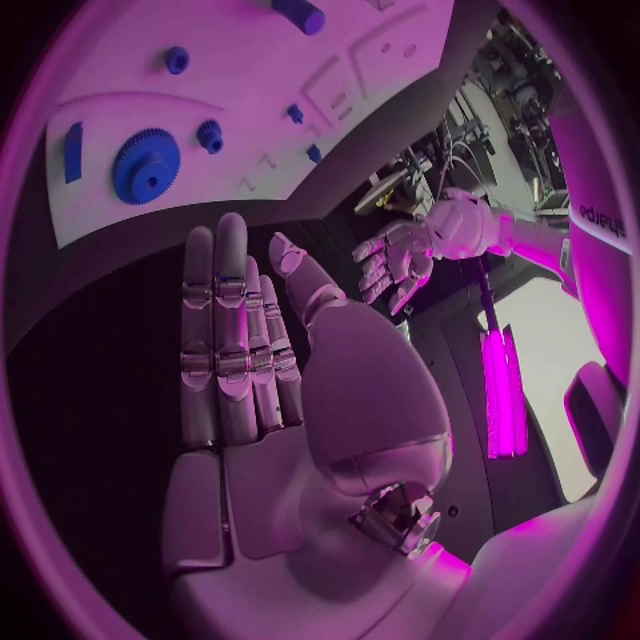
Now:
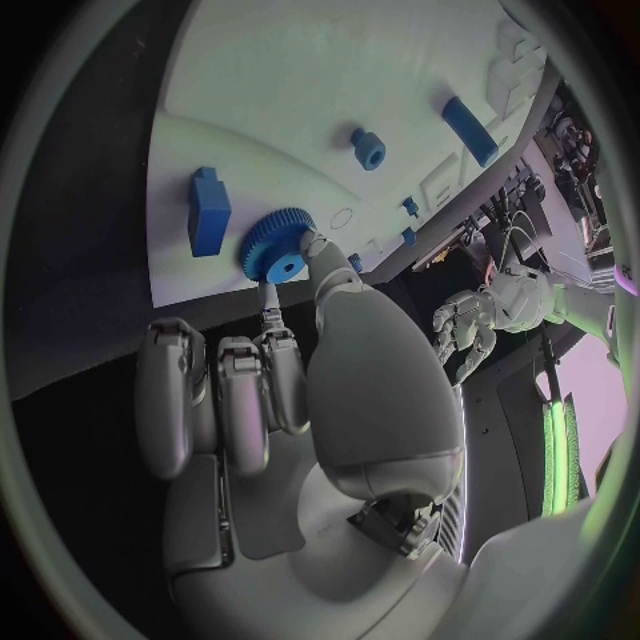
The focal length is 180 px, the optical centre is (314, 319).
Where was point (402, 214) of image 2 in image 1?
[292, 125]
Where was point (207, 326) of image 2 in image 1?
[114, 266]
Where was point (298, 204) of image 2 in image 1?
[152, 124]
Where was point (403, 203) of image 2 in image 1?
[287, 112]
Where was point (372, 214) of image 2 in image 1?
[248, 124]
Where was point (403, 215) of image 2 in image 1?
[295, 127]
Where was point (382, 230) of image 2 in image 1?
[272, 144]
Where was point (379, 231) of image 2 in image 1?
[269, 145]
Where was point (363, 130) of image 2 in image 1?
[178, 46]
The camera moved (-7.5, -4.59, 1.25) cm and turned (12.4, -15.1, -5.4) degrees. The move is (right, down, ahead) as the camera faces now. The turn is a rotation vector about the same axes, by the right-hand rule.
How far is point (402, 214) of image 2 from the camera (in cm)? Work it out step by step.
In image 1: (292, 125)
Lens distortion: too large to triangulate
Depth by eye ≈ 21.0 cm
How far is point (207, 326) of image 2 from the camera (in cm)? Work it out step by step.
In image 1: (114, 266)
Lens distortion: too large to triangulate
Depth by eye ≈ 20.1 cm
